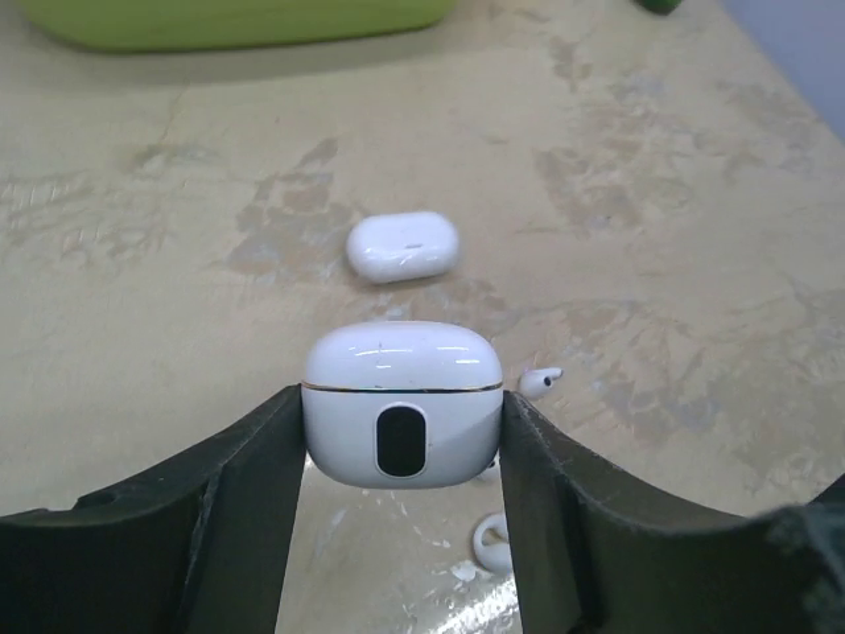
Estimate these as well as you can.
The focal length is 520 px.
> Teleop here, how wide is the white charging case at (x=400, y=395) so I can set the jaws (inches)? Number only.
2.0
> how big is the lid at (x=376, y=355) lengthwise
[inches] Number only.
1.9
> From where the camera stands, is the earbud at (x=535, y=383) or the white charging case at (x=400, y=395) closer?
white charging case
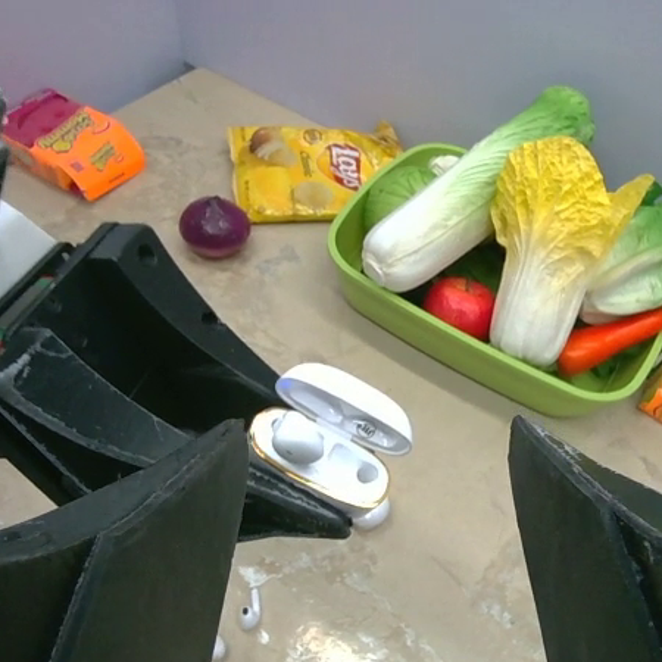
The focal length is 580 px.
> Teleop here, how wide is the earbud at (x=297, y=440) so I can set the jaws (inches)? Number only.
0.7
